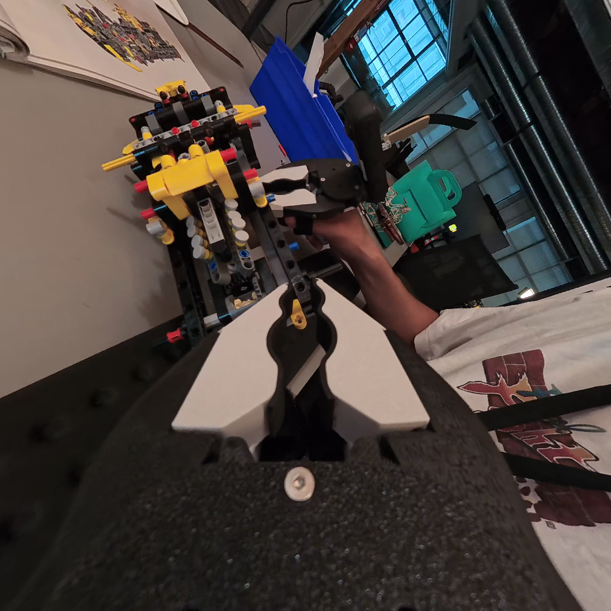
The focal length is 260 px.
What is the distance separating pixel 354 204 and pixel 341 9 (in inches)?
255.84

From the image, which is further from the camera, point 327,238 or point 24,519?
point 327,238

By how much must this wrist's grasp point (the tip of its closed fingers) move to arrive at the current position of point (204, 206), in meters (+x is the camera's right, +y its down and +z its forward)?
(-0.057, -0.041, -0.008)

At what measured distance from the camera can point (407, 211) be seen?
122.9 cm

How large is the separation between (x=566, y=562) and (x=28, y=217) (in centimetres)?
37.9

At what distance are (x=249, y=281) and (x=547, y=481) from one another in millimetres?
247

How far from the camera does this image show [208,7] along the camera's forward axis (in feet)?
1.841

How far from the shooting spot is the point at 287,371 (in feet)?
0.768

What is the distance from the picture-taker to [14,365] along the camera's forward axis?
5.00 inches

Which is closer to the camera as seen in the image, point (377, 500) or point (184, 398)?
point (377, 500)

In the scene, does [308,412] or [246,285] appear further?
[308,412]

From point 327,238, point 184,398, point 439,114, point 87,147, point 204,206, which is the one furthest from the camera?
point 439,114

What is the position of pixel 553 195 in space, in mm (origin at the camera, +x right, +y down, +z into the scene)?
(4411, -1958, 4564)

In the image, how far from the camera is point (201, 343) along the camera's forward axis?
3.51 inches

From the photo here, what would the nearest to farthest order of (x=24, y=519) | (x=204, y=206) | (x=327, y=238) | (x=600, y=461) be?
(x=24, y=519) < (x=204, y=206) < (x=600, y=461) < (x=327, y=238)

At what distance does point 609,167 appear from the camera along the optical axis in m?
3.513

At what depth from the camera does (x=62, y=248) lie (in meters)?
0.163

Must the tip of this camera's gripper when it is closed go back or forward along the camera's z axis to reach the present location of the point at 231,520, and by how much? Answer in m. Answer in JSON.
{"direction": "back", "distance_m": 0.108}

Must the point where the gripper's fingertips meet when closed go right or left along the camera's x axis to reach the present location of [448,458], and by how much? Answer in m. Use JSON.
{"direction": "right", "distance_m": 0.032}

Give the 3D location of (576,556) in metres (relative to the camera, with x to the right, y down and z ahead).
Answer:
(0.157, 0.146, 0.149)

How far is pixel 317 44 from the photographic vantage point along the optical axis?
1.458 feet

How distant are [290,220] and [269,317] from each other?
0.820ft

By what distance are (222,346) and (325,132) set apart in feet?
1.759

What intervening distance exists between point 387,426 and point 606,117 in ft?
18.422

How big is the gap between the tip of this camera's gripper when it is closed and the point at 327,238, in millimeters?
212

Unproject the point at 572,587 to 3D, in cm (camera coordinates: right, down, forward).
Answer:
(14.7, 15.5, 14.1)

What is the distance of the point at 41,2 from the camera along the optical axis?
22.3 centimetres
